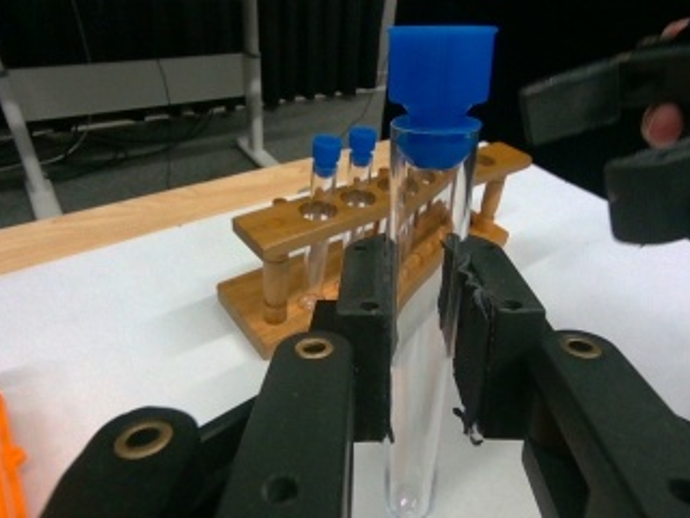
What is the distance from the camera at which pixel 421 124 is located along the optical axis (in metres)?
0.07

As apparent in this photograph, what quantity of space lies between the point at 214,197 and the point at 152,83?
1.33 m

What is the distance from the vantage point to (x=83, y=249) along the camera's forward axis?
1.318 ft

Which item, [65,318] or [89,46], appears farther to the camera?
[89,46]

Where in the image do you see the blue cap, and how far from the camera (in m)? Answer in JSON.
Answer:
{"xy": [440, 65], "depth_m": 0.060}

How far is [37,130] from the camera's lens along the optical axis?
6.166 ft

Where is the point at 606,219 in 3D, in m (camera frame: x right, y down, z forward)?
(0.271, -0.041, 0.466)

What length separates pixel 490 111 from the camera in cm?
129.1

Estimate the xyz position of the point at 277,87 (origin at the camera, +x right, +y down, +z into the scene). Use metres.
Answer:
(-0.330, -0.846, 2.338)

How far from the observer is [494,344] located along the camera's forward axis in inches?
2.73

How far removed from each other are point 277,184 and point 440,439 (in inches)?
13.48

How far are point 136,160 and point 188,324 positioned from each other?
5.591 feet

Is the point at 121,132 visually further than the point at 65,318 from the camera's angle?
Yes

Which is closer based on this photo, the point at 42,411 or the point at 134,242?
the point at 42,411

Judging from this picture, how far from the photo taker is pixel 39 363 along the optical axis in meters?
0.28

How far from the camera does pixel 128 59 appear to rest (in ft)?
6.00

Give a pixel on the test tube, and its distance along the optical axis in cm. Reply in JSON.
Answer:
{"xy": [425, 324], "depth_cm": 8.3}

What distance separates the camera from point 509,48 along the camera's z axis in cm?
118.0

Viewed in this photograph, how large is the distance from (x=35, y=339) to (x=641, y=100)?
349 millimetres
